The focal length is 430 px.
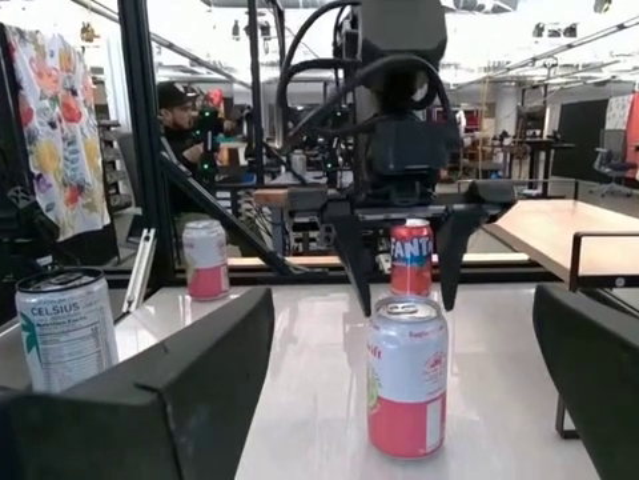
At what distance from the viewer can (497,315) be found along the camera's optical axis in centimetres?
60.4

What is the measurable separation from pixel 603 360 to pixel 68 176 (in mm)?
3614

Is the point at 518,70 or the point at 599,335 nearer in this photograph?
the point at 599,335

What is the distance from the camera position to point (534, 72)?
4.522 m

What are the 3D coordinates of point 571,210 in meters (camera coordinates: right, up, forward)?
(0.387, 0.046, 0.625)

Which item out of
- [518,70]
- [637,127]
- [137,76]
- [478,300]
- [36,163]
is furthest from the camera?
[518,70]

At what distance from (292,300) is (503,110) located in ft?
15.602

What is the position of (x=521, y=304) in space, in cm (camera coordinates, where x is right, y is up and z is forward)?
(31.2, -10.0, 63.8)

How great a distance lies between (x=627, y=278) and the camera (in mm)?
320

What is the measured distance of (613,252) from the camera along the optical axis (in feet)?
1.218

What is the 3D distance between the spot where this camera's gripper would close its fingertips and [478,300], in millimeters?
609

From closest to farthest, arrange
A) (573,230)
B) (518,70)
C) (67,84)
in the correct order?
(573,230)
(67,84)
(518,70)

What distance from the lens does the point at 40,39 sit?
120.20 inches

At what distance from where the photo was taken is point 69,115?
325.4cm

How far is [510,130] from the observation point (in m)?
4.664

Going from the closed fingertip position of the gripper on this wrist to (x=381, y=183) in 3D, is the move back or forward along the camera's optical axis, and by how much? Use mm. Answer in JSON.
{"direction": "forward", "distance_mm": 220}

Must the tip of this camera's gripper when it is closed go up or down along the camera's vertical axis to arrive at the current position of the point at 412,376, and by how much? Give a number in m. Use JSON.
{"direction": "down", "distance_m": 0.084}

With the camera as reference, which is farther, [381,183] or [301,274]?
[301,274]

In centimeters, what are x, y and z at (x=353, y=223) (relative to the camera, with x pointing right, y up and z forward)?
(2.7, 1.3, 32.8)

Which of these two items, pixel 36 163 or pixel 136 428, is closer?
pixel 136 428

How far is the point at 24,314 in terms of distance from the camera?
31.2cm

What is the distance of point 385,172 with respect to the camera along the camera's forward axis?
29.2cm

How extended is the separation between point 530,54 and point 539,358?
5.013 m

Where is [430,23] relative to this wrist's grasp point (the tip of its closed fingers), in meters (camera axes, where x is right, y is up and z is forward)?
(0.054, 0.165, 0.176)

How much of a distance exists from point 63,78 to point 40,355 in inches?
139.32

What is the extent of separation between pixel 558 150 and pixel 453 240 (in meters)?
4.753

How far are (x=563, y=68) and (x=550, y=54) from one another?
23.4 cm
